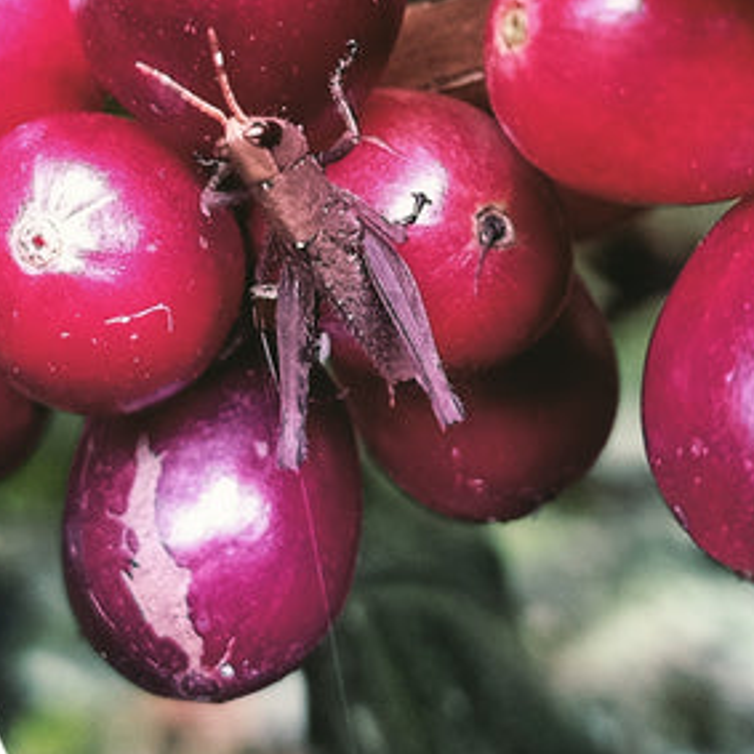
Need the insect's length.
0.018 meters
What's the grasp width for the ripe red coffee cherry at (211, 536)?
0.013 meters
